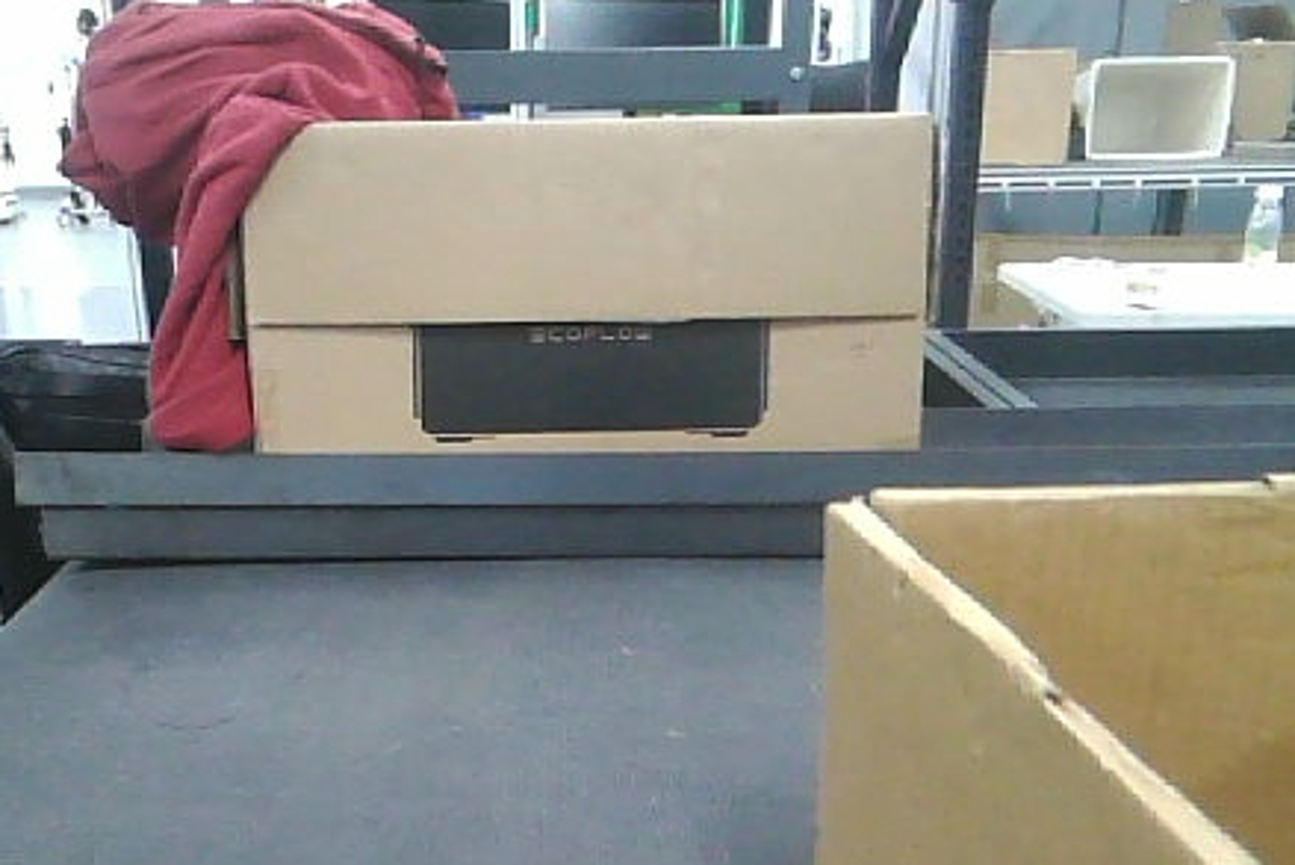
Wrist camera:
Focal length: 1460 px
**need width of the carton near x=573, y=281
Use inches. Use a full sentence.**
The width across the carton near x=573, y=281 works out to 8.2 inches.

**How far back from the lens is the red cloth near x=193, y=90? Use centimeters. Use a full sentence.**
The camera sees the red cloth near x=193, y=90 at a depth of 94.9 centimeters.

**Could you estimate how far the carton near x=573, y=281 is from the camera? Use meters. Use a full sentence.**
The carton near x=573, y=281 has a depth from the camera of 0.946 meters.

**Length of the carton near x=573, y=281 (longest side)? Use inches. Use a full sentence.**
The estimated length of the carton near x=573, y=281 is 17.5 inches.

